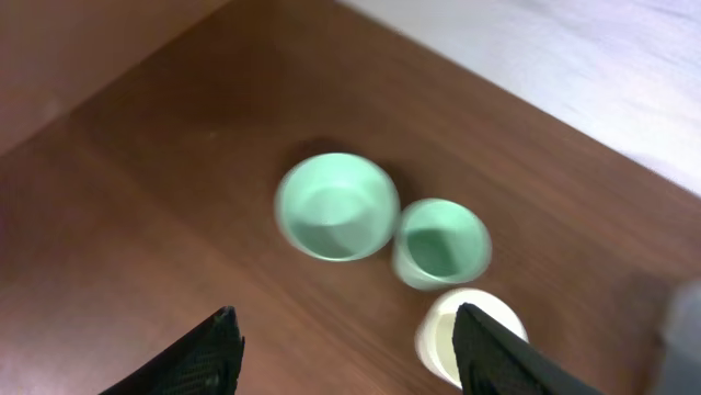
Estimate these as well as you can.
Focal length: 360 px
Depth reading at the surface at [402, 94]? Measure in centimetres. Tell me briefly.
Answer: Looks like 50.1 centimetres.
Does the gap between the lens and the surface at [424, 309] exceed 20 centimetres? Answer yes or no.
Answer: yes
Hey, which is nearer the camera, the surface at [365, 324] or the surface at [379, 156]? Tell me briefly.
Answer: The surface at [365, 324] sits closer.
